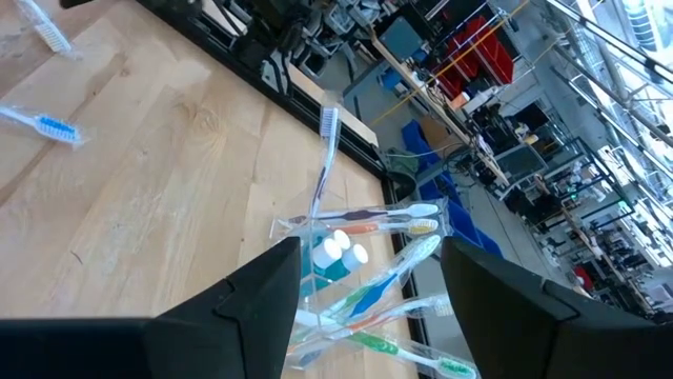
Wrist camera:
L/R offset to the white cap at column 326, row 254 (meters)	0.022 to the left
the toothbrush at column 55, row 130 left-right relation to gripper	left
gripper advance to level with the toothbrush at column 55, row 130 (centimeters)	18.9
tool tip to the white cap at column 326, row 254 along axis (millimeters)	190
